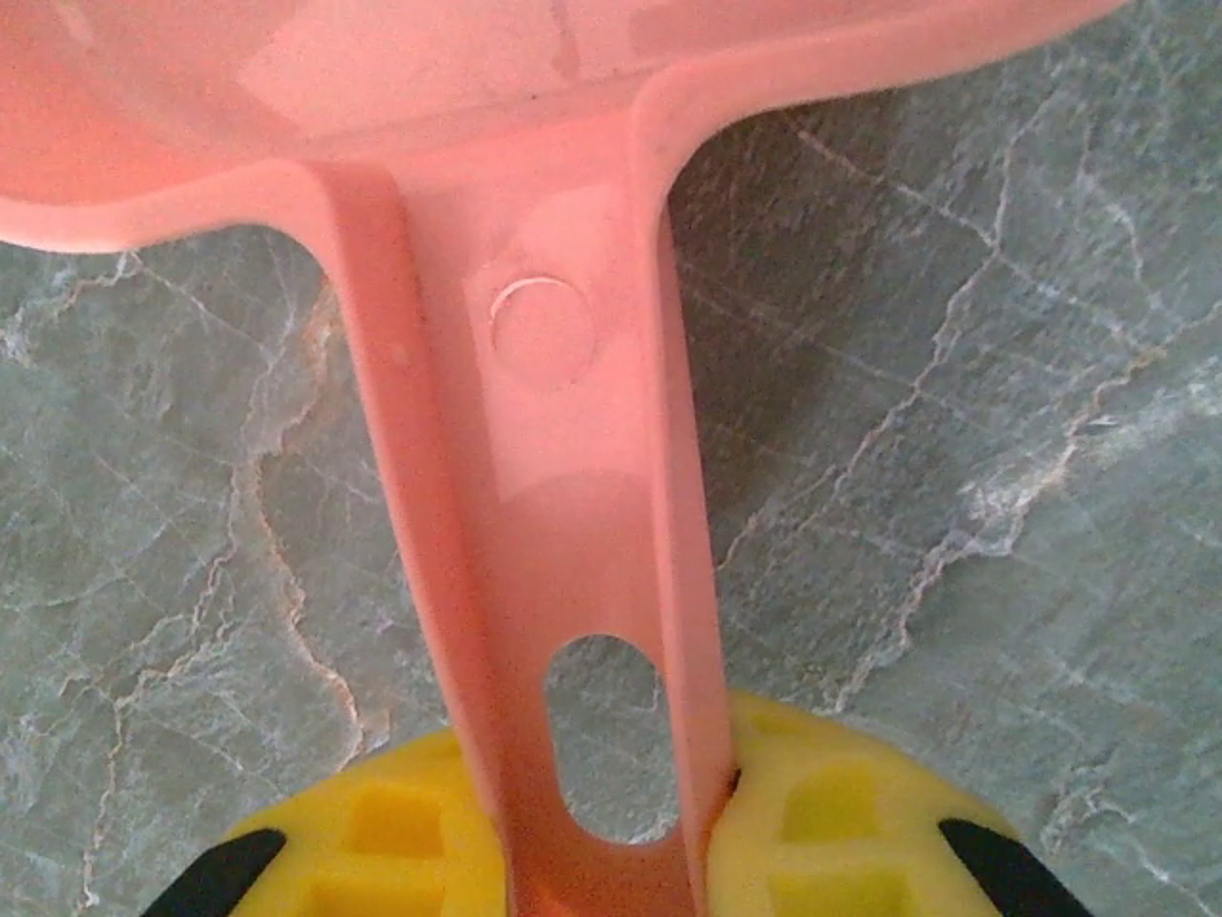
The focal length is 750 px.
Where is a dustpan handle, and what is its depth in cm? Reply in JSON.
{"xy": [524, 362], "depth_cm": 6.9}
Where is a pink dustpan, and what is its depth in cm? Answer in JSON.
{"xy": [472, 157], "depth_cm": 6.5}
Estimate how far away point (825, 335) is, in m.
0.086
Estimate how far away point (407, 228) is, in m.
0.066
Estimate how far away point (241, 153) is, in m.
0.094
